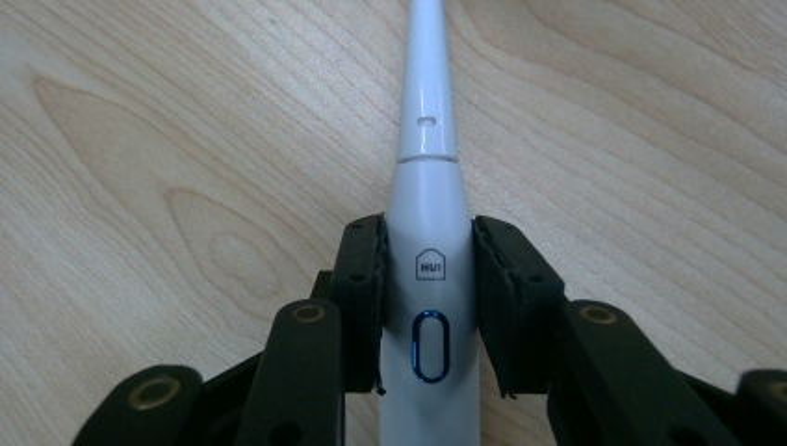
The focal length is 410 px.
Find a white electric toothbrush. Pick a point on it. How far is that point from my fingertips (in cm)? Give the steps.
Where the fingertips would meet: pixel (424, 246), depth ≈ 11.2 cm
White electric toothbrush: pixel (427, 355), depth ≈ 8.3 cm
Forward = object depth − fingertip depth = 8.3 − 11.2 = -2.9 cm
Right of the fingertips ≈ -0.2 cm
Down from the fingertips ≈ 2.1 cm
Total distance = √(forward² + right² + down²) = √((-2.9)² + (-0.2)² + 2.1²) = 3.6 cm
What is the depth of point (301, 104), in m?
0.118
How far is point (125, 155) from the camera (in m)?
0.122
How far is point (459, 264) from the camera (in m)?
0.087
